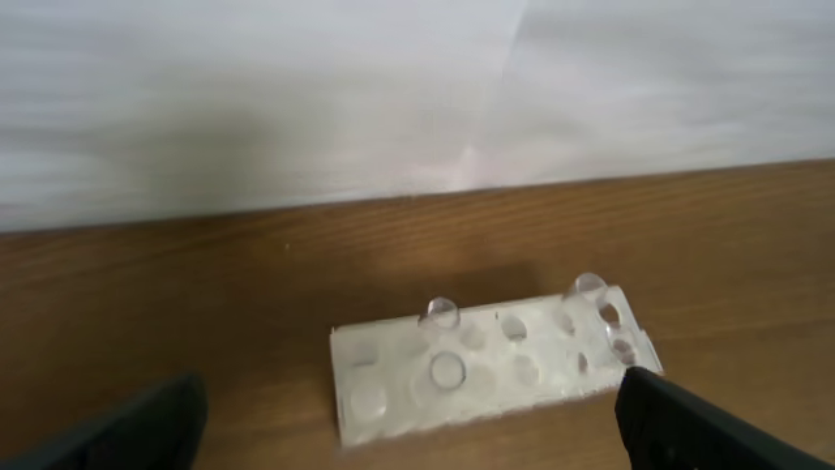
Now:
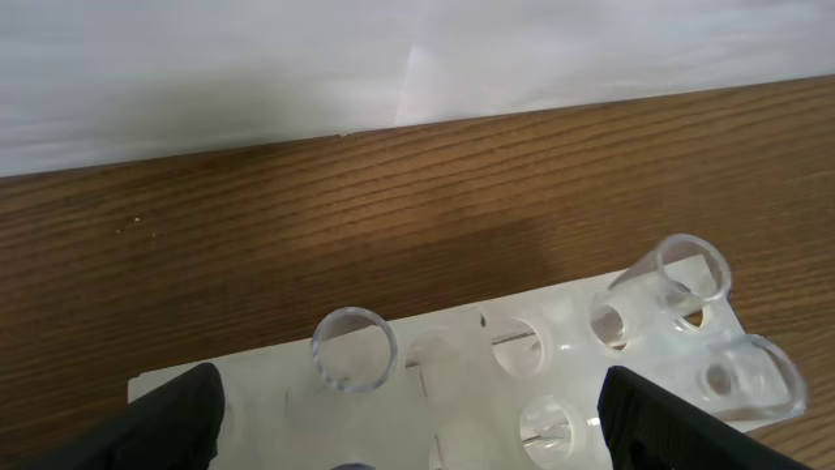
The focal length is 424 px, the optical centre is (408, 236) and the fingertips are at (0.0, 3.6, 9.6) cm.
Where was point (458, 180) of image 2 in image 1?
[489, 231]
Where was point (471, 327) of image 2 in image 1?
[491, 318]
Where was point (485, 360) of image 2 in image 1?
[499, 336]
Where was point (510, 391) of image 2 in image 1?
[510, 353]
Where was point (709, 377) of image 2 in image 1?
[614, 345]
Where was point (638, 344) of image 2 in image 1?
[579, 334]
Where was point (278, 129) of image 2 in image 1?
[371, 192]
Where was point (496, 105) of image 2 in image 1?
[516, 180]
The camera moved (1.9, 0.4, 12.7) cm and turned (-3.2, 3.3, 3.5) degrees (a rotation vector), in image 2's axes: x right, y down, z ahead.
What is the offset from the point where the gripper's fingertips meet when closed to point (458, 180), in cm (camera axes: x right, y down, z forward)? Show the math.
In image 1: (489, 231)
Lens distortion: small
Without the rotation = (489, 231) rotated by (3.2, -3.3, -3.5) degrees = (463, 203)
Disparity in y = 203 - 180 = 23 px
Pixels from centre = 203 - 236 = -33 px
Depth = (focal length * move down - pixels from centre * move ahead) / disparity = (424 * 0.4 - (-33) * 12.7) / 23 = (169.6 - (-419.1)) / 23 = 588.7 / 23 = 25.6 cm
Right of the camera = (x - centre x) * depth / focal length = (458 - 408) * 25.6 / 424 = 3.0 cm
Down from the camera = (y - centre y) * depth / focal length = (180 - 236) * 25.6 / 424 = -3.4 cm
Offset = (right, down, depth) - fingertips = (3.0, -3.4, 25.6) - (0.0, 3.6, 9.6) = (3.0, -7.0, 16.0) cm
Would the fingertips close on that exact spot? no
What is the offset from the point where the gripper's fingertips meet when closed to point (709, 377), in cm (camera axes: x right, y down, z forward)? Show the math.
In image 1: (614, 345)
Lens distortion: small
Without the rotation = (614, 345) rotated by (3.2, -3.3, -3.5) degrees = (588, 306)
Disparity in x = 588 - 709 = -121 px
Pixels from centre = 588 - 408 = 180 px
Depth = (focal length * move right - pixels from centre * move ahead) / disparity = (424 * 1.9 - 180 * 12.7) / (-121) = (805.6 - 2286) / (-121) = -1480.4 / (-121) = 12.2 cm
Right of the camera = (x - centre x) * depth / focal length = (709 - 408) * 12.2 / 424 = 8.7 cm
Down from the camera = (y - centre y) * depth / focal length = (377 - 236) * 12.2 / 424 = 4.1 cm
Offset = (right, down, depth) - fingertips = (8.7, 4.1, 12.2) - (0.0, 3.6, 9.6) = (8.7, 0.5, 2.6) cm
Would the fingertips close on that exact spot? no
